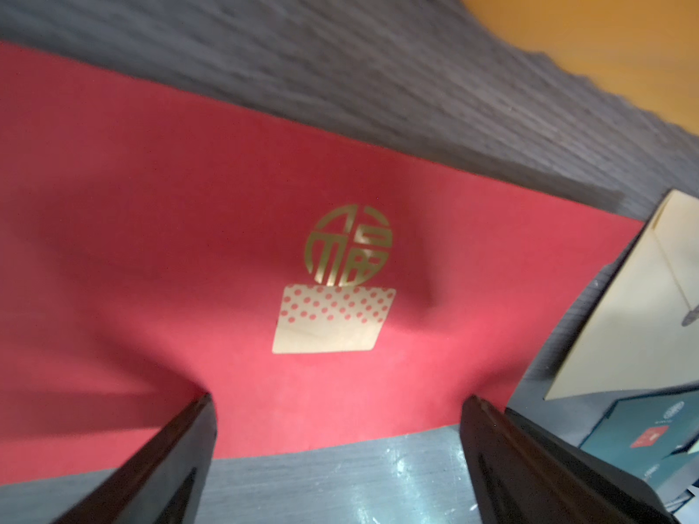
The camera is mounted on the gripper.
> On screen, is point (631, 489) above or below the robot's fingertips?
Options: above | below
below
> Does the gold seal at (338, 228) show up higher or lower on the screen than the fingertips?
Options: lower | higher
higher
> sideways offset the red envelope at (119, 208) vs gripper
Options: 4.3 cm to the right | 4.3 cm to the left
4.3 cm to the left
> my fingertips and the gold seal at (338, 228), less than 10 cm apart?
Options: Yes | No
Yes
